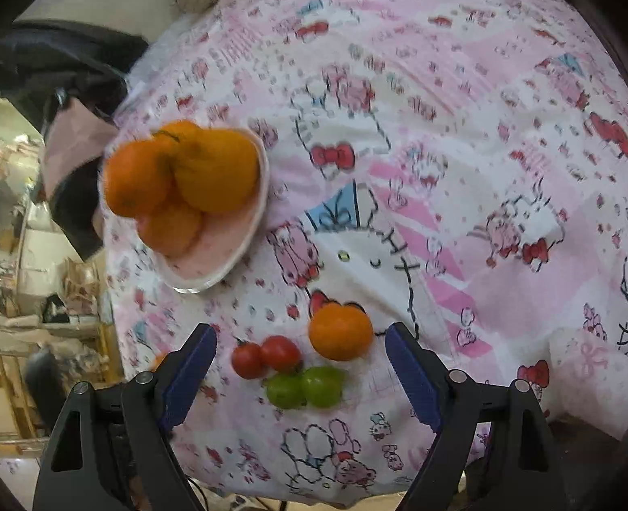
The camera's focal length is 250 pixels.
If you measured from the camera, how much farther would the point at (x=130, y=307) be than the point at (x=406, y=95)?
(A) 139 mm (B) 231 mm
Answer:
A
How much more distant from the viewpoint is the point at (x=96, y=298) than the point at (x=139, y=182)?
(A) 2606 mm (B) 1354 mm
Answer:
B
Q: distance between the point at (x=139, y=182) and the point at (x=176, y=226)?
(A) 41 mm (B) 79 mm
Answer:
B
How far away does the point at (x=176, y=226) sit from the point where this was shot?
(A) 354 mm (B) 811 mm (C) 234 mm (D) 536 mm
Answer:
C
